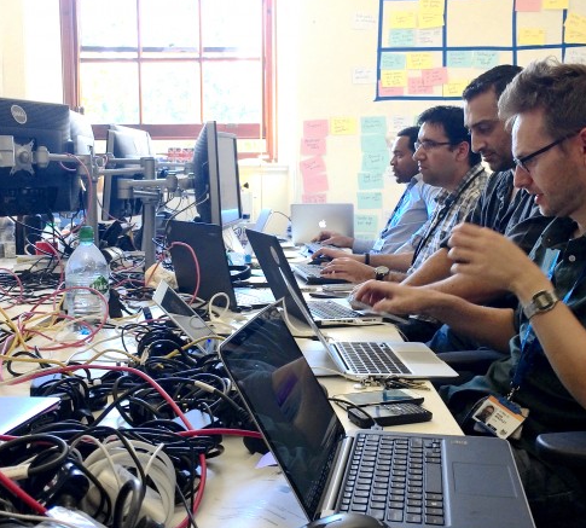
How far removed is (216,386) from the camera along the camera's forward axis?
104cm

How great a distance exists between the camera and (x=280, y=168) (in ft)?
13.2

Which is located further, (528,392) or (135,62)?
(135,62)

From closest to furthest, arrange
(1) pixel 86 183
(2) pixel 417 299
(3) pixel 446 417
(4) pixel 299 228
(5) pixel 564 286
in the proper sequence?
(3) pixel 446 417 < (5) pixel 564 286 < (2) pixel 417 299 < (1) pixel 86 183 < (4) pixel 299 228

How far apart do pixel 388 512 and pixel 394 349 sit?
678 millimetres

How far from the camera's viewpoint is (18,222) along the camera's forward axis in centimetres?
264

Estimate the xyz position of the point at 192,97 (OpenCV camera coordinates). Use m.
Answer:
(-0.65, -1.07, 4.22)

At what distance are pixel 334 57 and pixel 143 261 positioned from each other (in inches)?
80.1

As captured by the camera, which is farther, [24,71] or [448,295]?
[24,71]

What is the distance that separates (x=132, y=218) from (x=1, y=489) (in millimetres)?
2400

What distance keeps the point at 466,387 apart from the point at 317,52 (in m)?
2.90

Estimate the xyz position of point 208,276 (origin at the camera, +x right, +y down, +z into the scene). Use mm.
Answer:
(-227, 32, 1781)

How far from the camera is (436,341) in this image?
193cm

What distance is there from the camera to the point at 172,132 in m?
4.23

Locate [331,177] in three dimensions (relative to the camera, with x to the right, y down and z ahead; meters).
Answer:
(0.23, -0.52, 3.94)

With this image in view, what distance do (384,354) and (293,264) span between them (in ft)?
4.64

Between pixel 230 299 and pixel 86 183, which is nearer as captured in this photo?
pixel 230 299

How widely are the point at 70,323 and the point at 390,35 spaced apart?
2.91 m

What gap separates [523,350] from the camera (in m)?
1.27

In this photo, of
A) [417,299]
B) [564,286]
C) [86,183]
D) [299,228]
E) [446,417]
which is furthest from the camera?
[299,228]

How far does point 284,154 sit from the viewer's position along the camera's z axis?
413cm

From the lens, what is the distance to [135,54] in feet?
13.7

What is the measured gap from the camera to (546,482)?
3.62ft
